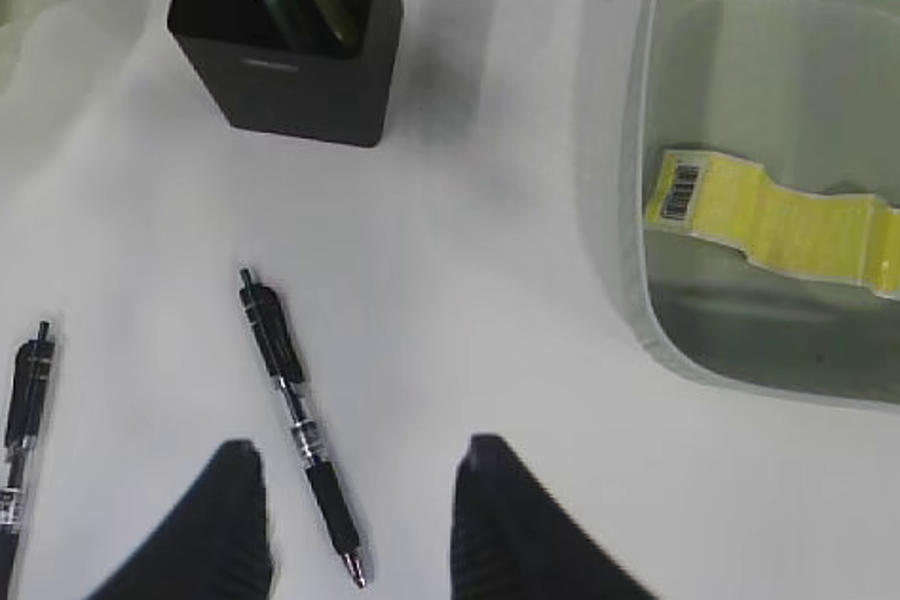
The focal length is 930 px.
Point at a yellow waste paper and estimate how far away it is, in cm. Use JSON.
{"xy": [711, 196], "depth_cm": 39.4}
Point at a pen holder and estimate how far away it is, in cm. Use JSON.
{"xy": [272, 88], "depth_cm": 37.8}
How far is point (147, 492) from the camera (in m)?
0.417
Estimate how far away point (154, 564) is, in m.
0.086
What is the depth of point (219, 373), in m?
0.424
